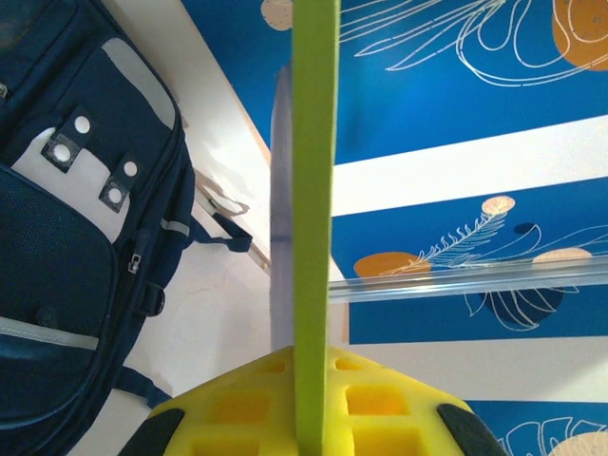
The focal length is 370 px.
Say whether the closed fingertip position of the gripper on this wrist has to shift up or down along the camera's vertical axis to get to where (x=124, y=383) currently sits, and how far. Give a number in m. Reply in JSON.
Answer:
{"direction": "down", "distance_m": 0.129}

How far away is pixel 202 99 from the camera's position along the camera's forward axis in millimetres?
456

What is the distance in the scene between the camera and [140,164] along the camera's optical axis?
0.383 metres

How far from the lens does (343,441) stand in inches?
2.17

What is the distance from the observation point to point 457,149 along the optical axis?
0.501 meters

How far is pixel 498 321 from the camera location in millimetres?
742

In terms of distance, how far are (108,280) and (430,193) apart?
462 mm

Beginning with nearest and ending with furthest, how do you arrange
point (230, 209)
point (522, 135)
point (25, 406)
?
point (25, 406) < point (522, 135) < point (230, 209)

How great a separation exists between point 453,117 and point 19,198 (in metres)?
0.447

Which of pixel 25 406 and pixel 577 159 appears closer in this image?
pixel 25 406

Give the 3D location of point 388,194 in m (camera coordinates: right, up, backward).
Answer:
(0.132, 0.052, -0.591)

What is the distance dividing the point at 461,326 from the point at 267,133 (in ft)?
1.840

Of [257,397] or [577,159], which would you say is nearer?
[257,397]

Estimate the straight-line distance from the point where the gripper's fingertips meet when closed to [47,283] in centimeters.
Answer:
25.3

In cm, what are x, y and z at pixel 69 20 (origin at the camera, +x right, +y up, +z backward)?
(-19.8, 17.5, -31.2)

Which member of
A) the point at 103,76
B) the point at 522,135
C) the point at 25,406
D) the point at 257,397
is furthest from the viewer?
the point at 522,135

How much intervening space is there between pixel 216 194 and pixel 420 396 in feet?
1.899

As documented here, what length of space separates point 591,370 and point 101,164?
81.8 centimetres

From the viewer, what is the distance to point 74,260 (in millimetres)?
289

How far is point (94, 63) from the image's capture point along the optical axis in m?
0.333

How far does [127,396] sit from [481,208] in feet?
1.847

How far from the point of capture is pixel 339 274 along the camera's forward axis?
2.766 feet

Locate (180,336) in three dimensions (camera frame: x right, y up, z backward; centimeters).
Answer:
(-16.3, -14.3, -48.7)

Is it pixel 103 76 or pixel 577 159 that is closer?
pixel 103 76

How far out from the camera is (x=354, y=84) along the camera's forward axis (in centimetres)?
42.7

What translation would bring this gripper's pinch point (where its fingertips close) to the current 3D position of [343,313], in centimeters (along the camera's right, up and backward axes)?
(8.8, -16.2, -76.8)

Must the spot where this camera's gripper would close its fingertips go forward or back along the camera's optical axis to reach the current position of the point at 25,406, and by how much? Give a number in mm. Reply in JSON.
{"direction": "forward", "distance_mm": 141}
